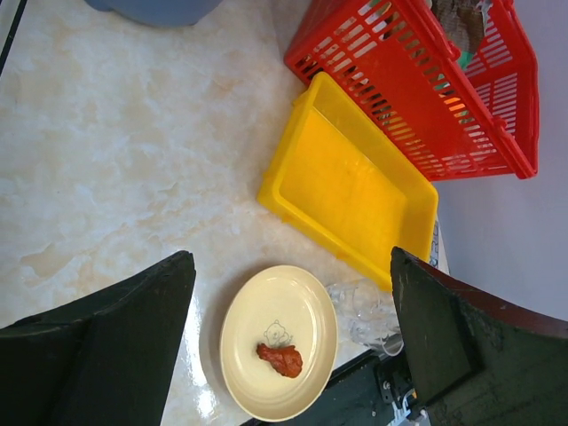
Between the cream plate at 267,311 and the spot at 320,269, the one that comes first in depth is the cream plate at 267,311.
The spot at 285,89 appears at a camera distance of 58 cm.
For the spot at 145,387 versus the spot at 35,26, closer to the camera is the spot at 145,387.
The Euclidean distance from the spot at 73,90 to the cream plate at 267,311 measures 35 cm.
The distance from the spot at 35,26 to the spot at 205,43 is 20 cm.
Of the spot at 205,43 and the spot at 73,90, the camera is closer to the spot at 73,90.
